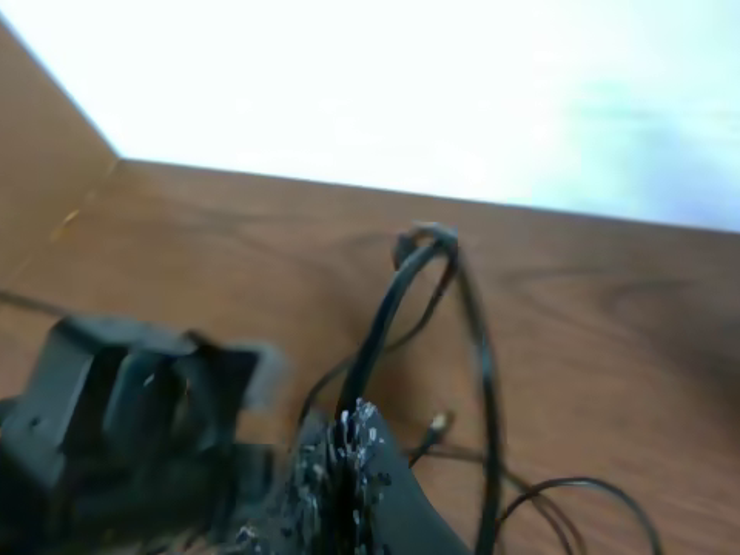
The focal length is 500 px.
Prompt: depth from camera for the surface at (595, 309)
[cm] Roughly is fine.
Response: The camera is 51 centimetres from the surface at (595, 309).

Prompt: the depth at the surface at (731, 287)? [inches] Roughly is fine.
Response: Maybe 19 inches.

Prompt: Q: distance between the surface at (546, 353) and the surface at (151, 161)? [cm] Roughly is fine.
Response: Best guess: 70 centimetres.

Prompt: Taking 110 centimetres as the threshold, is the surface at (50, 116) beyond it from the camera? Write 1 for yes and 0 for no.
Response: 0

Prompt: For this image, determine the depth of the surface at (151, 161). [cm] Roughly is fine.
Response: The camera is 84 centimetres from the surface at (151, 161).

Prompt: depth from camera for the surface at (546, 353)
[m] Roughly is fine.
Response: 0.50 metres from the camera.

